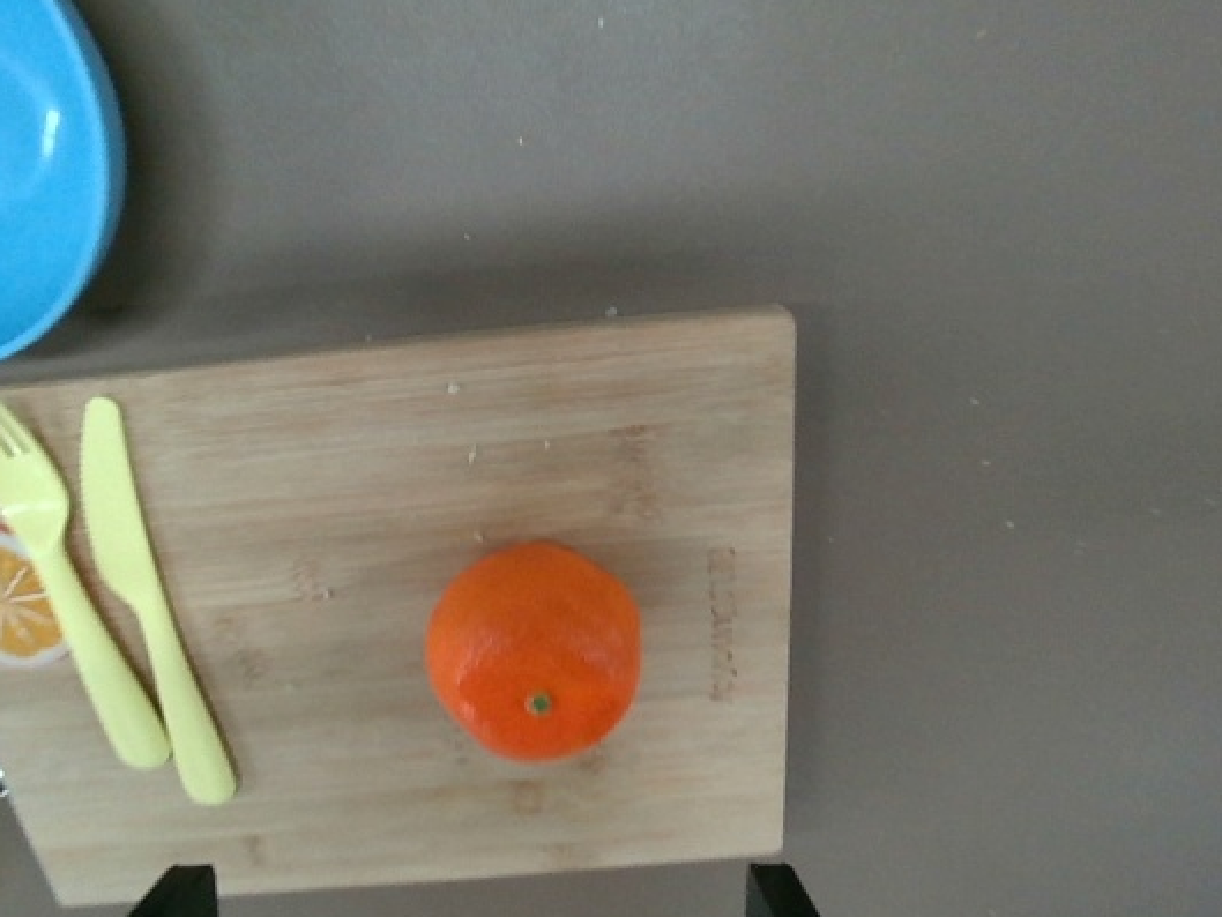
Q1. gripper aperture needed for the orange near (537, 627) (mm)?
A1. about 71 millimetres

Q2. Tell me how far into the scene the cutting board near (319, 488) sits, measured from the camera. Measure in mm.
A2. about 318 millimetres

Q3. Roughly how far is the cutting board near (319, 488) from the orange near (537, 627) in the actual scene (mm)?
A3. about 96 millimetres

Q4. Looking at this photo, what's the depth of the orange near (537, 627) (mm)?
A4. about 286 millimetres

